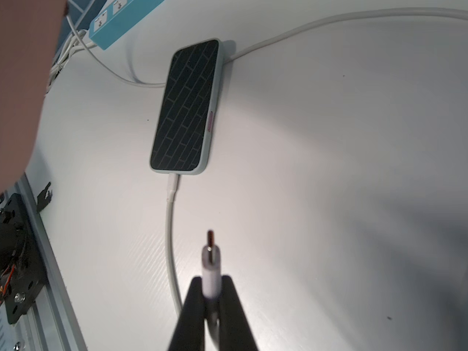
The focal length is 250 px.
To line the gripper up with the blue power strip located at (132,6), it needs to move 125mm left.
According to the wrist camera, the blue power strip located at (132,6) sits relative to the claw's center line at 95mm up.
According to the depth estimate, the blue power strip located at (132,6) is 409mm from the camera.
